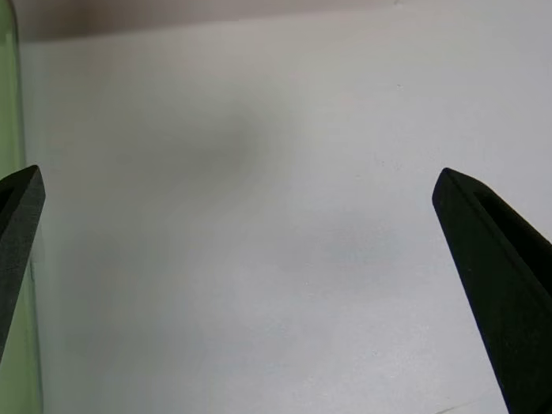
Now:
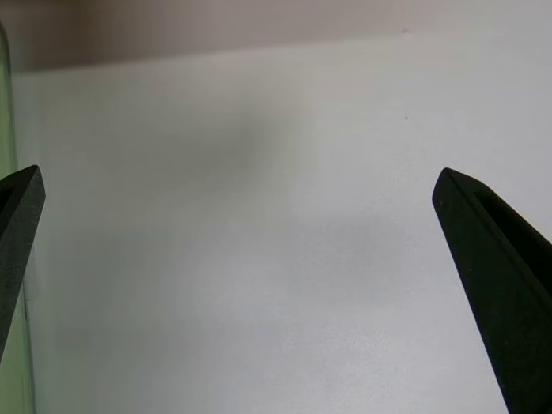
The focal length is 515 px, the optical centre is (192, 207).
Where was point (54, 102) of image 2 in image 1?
[61, 70]
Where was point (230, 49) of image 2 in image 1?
[231, 19]
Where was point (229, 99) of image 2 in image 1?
[230, 67]
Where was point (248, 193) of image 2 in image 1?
[248, 159]
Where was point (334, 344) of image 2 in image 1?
[330, 304]
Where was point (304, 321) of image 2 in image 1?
[301, 281]
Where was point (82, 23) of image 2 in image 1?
out of view
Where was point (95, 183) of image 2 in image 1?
[100, 149]
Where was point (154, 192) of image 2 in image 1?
[157, 157]
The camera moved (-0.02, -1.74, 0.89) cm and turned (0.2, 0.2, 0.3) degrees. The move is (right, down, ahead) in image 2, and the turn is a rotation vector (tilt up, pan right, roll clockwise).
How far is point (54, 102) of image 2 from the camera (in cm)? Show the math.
In image 1: (61, 70)
Lens distortion: small
Corrected for the turn = (61, 70) rotated by (-0.2, -0.2, -0.3) degrees = (58, 72)
Parallax in y = 72 - 102 = -30 px
Pixels from centre = 72 - 207 = -135 px
Depth = (focal length * move down - pixels from centre * move ahead) / parallax = (515 * (-1.74) - (-135) * 0.89) / (-30) = (-896.1 - (-120.15)) / (-30) = -775.95 / (-30) = 25.9 cm
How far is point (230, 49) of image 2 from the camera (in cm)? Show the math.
In image 1: (231, 19)
Lens distortion: small
Corrected for the turn = (231, 19) rotated by (-0.2, -0.2, -0.3) degrees = (228, 21)
Parallax in y = 21 - 49 = -28 px
Pixels from centre = 21 - 207 = -186 px
Depth = (focal length * move down - pixels from centre * move ahead) / parallax = (515 * (-1.74) - (-186) * 0.89) / (-28) = (-896.1 - (-165.54)) / (-28) = -730.56 / (-28) = 26.1 cm
